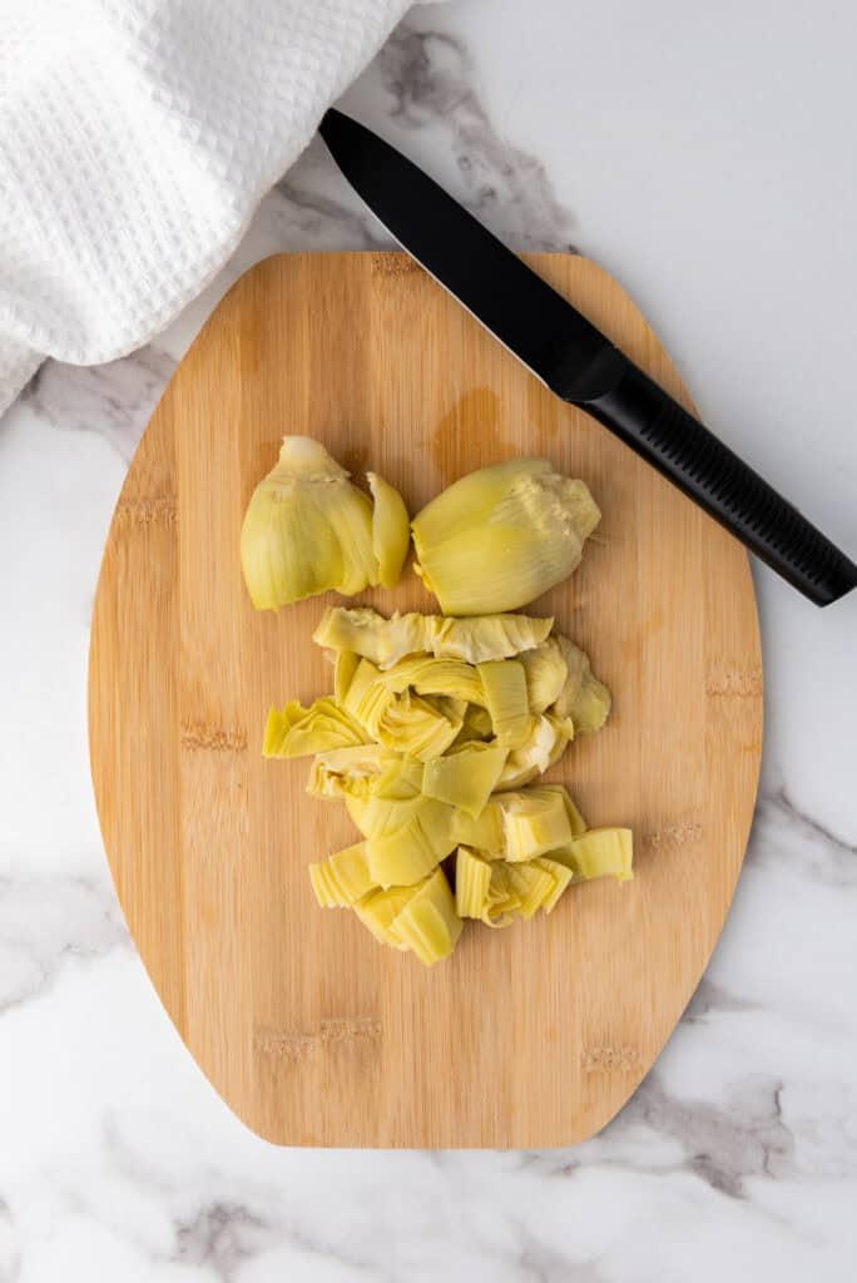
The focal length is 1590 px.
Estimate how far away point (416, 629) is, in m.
0.498
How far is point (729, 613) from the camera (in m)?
0.512
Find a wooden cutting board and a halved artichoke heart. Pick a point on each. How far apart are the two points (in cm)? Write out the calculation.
Wooden cutting board: at (256, 817), depth ≈ 51.6 cm
Halved artichoke heart: at (501, 536), depth ≈ 48.7 cm
Difference across the image ≈ 11.9 cm
Depth difference = 51.6 - 48.7 = 2.9 cm
Straight-line distance = sqrt(difference across the image^2 + depth difference^2) = sqrt(11.9^2 + 2.9^2) = 12.2 cm
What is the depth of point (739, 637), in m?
0.513
